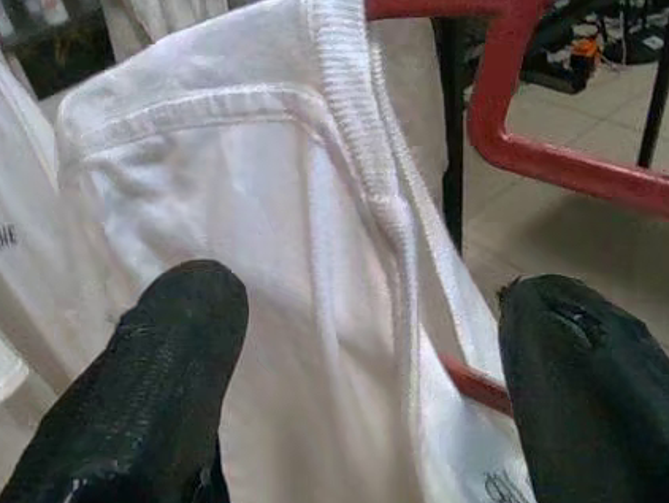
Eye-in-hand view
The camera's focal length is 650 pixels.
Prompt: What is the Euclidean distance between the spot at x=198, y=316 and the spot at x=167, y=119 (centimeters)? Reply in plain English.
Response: Around 9.5 cm.

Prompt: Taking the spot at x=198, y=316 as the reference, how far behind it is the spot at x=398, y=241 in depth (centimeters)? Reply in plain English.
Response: Looks like 5.9 cm.

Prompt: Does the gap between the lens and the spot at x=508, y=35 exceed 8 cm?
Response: Yes

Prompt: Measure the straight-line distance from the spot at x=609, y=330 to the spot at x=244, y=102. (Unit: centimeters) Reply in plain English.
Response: Looks like 10.3 cm.

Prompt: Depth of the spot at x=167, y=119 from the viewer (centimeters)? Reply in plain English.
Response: It's 16.4 cm away.

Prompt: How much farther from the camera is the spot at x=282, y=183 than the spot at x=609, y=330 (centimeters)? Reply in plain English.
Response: It's 7.4 cm deeper.

